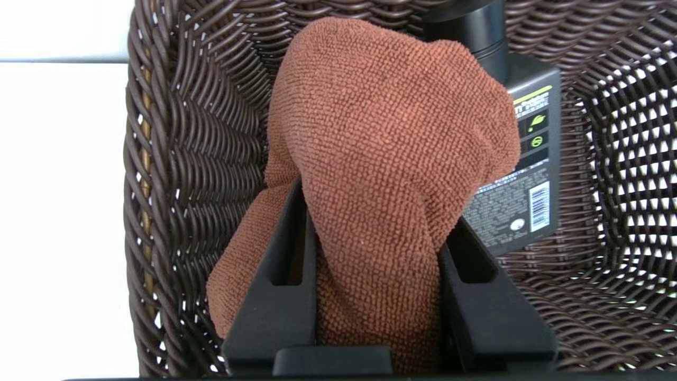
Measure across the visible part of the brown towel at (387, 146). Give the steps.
True size ≈ 7.4 cm
Edge pixels: (322, 340), (423, 42)
Size in pixels = √((423 - 322)² + (340 - 42)²) = 315 px
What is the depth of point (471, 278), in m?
0.081
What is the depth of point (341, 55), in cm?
8.4
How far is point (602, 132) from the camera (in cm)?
23.2
